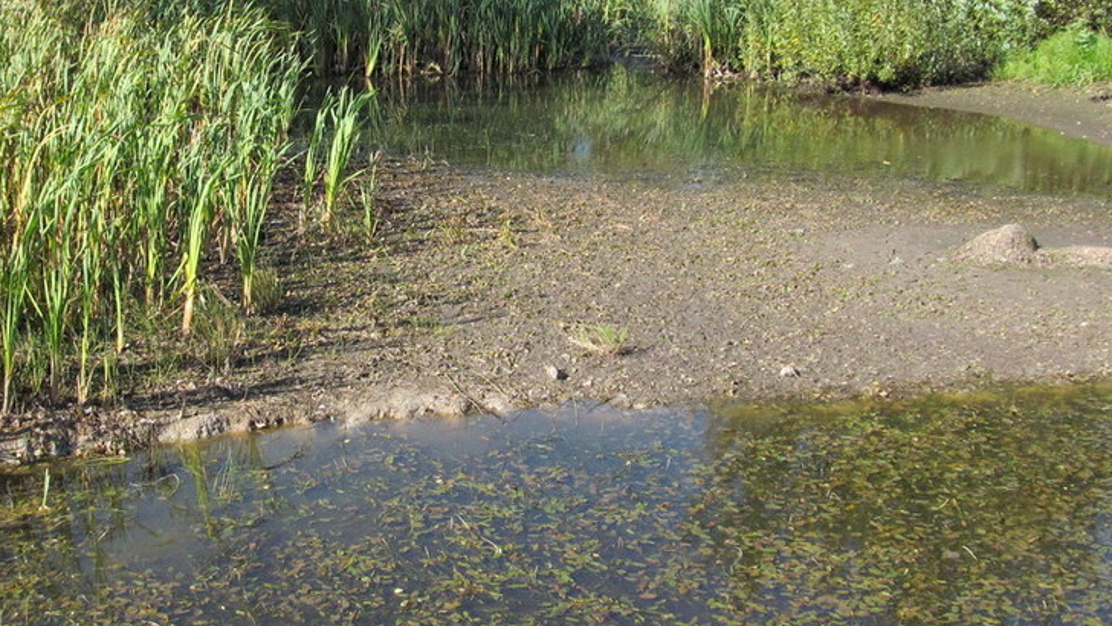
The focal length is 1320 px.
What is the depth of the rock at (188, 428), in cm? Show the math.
Endpoints: (155, 435), (227, 421)
Physical span ≈ 25.5 cm
Span in pixels = √((227 - 155)² + (435 - 421)²) = 73 px
Depth = focal length × physical span / span in pixels = 1320 × 25.5 / 73 = 461.1 cm
